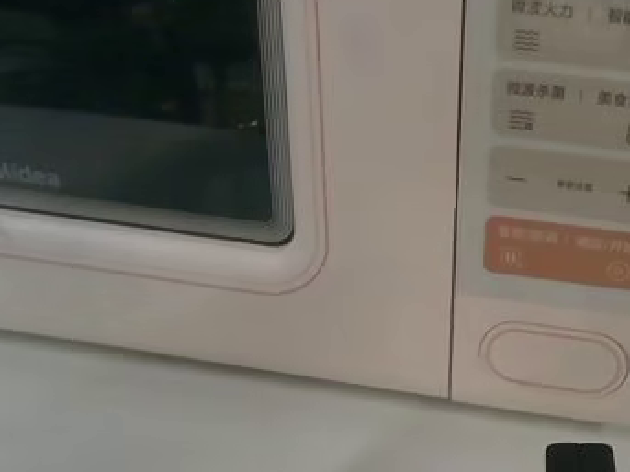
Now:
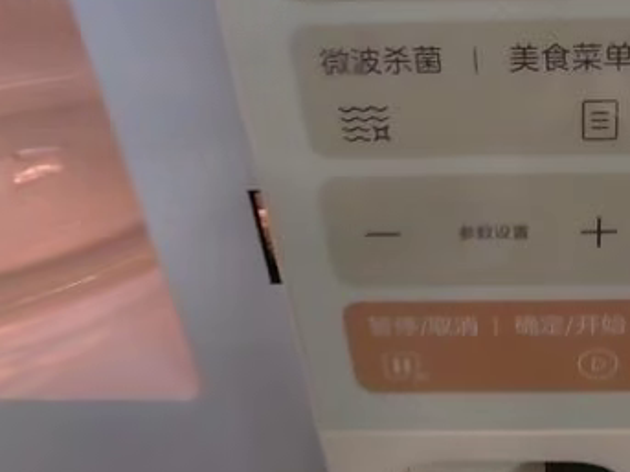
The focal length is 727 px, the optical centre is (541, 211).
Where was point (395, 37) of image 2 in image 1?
[545, 80]
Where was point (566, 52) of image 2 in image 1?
[625, 98]
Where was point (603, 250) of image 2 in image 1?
[629, 204]
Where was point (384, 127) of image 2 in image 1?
[530, 123]
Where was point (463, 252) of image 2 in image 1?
[556, 195]
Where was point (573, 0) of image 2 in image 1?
out of view
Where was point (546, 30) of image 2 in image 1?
[617, 86]
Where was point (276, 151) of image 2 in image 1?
[473, 128]
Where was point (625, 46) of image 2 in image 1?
out of view
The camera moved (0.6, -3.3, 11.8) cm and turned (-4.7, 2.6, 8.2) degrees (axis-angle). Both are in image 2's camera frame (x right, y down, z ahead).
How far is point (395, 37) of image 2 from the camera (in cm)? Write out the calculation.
Same point in image 1: (545, 80)
Lens distortion: small
With the camera's turn undone = (545, 80) rotated by (4.7, -2.6, -8.2) degrees = (488, 21)
Parallax in x = 488 - 395 = 93 px
Pixels from centre = 488 - 541 = -53 px
Depth = (focal length * move right - pixels from centre * move ahead) / parallax = (727 * 0.6 - (-53) * 11.8) / 93 = (436.2 - (-625.4)) / 93 = 1061.6 / 93 = 11.4 cm
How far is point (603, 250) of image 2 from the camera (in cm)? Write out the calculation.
Same point in image 1: (629, 204)
Lens distortion: small
With the camera's turn undone = (629, 204) rotated by (4.7, -2.6, -8.2) degrees = (590, 134)
Parallax in y = 134 - 250 = -116 px
Pixels from centre = 134 - 211 = -77 px
Depth = (focal length * move down - pixels from centre * move ahead) / parallax = (727 * (-3.3) - (-77) * 11.8) / (-116) = (-2399.1 - (-908.6)) / (-116) = -1490.5 / (-116) = 12.8 cm
